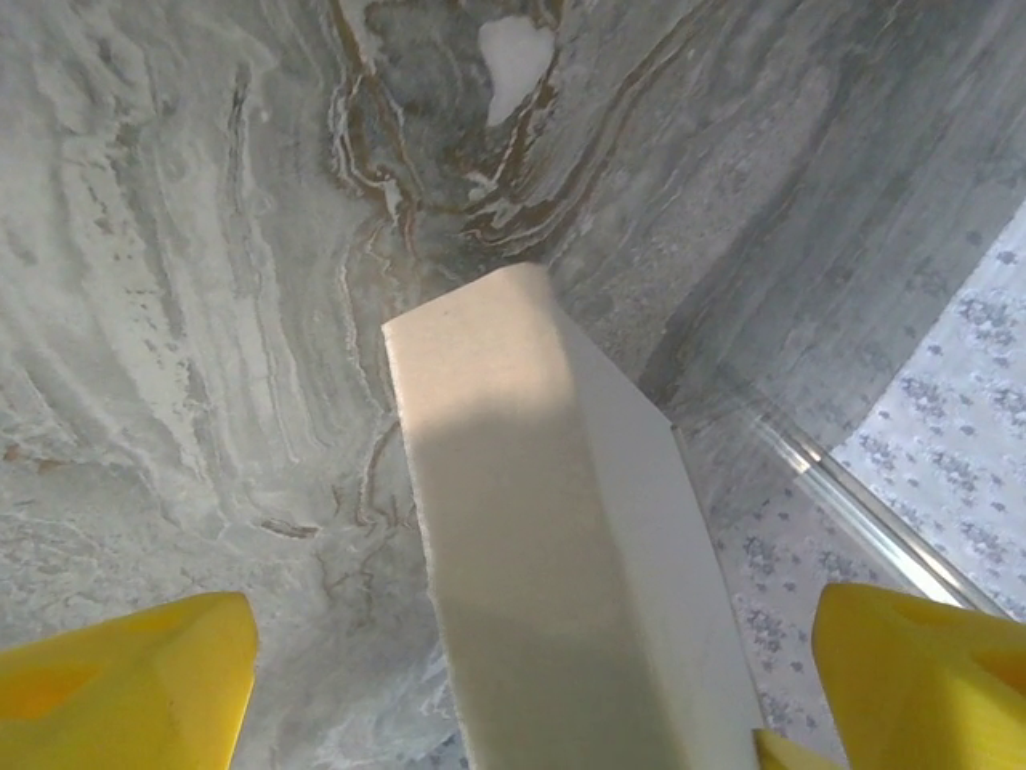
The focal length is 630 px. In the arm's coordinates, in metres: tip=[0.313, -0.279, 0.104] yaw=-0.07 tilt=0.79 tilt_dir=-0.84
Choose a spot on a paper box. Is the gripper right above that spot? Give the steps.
Paper box: at (561, 531)
Going straight down, the gripper lands at: (529, 622)
Gap right in the image ≈ 0.009 m
Gap up in the image ≈ 0.010 m
Image right, in the arm's axes = (cos(yaw), sin(yaw)) = (cos(-0.07), sin(-0.07)) = (0.998, -0.070)
Image up, in the arm's axes = (-sin(yaw), cos(yaw)) = (0.070, 0.998)
Move = gap right · image right + gap up · image up = 0.009 · (0.998, -0.070) + 0.010 · (0.070, 0.998) = (0.010, 0.009) m
New position = tip + move = (0.313, -0.279) + (0.010, 0.009) = (0.323, -0.270) m
Distance to move = √(0.010² + 0.009²) = 0.013 m
Lined up (within 0.02 m)? 0.013 < 0.02, so yes
